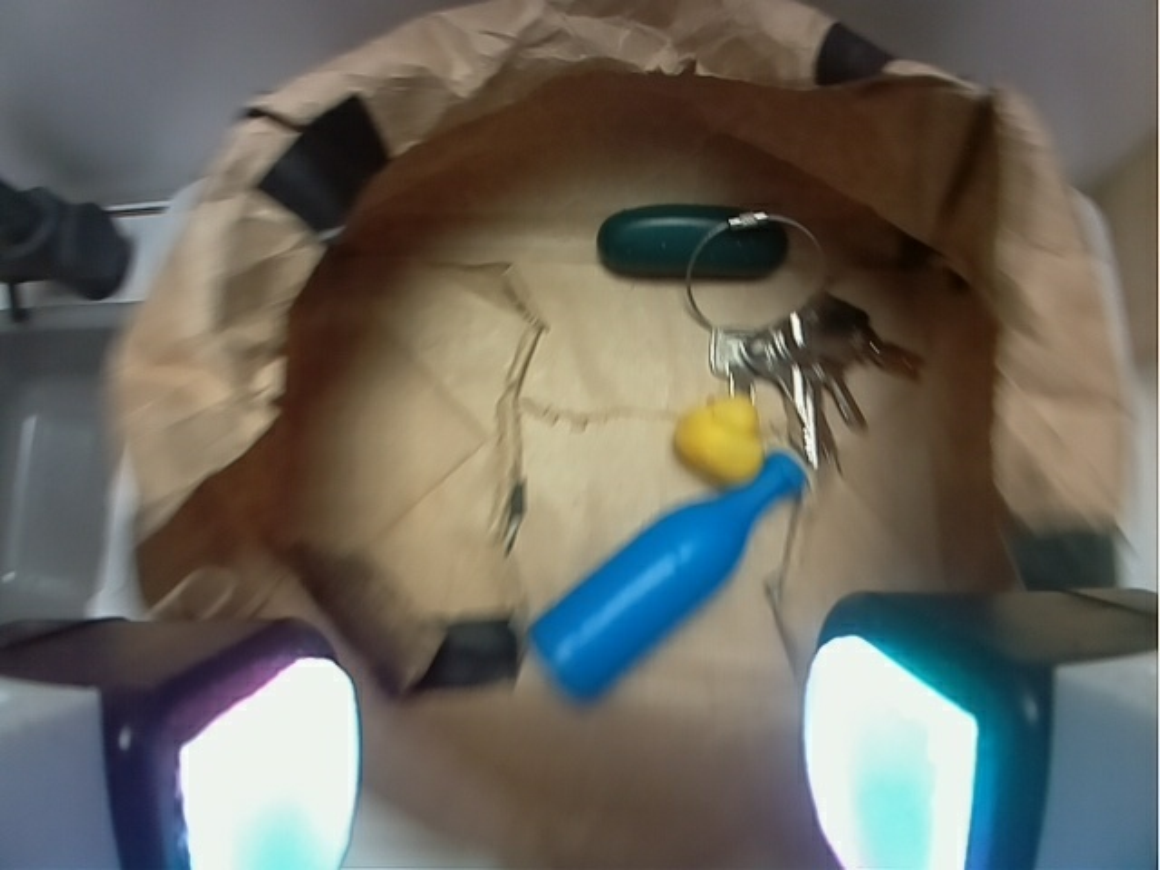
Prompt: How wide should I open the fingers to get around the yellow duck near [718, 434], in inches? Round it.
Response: 1

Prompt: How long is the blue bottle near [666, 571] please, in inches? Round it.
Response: 5

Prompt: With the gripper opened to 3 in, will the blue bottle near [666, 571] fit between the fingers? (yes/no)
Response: yes

